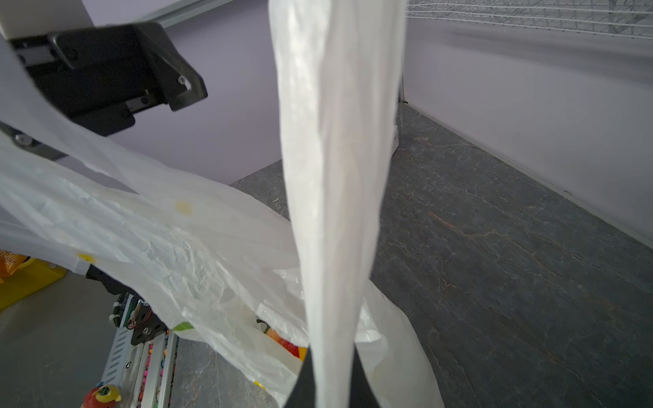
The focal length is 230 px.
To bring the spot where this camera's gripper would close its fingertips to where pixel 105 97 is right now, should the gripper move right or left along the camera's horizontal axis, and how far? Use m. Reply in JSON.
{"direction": "left", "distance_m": 0.191}

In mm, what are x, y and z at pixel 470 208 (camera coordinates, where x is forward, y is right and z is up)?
(423, 260, -21)

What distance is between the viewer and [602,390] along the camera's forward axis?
0.786 ft

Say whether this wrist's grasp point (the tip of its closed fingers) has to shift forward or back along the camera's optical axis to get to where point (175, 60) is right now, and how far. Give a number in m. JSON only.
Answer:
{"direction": "forward", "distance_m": 0.088}

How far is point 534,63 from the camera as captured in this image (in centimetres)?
38.3

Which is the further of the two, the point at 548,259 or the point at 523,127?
the point at 523,127

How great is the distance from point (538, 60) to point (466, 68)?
0.471ft

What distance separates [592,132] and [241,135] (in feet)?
2.403

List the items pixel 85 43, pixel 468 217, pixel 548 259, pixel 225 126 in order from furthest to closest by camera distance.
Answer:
pixel 225 126 → pixel 468 217 → pixel 548 259 → pixel 85 43

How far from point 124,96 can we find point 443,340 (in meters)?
0.437

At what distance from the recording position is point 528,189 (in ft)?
1.366

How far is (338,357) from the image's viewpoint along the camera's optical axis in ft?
0.226

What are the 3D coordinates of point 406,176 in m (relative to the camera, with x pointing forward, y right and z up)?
(0.521, 0.174, 0.041)

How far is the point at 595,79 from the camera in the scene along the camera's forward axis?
32.0cm

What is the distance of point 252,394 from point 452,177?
1.640 ft

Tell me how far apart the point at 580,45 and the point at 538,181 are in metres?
0.204

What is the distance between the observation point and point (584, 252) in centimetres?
32.7

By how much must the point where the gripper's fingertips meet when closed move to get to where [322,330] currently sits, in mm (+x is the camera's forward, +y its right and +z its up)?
(-21, -1, 10)

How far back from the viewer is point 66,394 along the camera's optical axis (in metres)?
0.402

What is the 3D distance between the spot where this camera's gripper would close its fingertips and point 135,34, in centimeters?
26.2

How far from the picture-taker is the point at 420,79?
0.651 m

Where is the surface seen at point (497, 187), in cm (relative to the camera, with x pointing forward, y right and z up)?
(43.5, 31.8, 1.5)

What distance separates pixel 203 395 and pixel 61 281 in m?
0.597

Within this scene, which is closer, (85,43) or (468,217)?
(85,43)

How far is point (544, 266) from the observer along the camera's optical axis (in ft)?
1.080

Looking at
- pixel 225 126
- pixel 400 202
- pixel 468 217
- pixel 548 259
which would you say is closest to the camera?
pixel 548 259

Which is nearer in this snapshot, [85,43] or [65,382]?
[85,43]
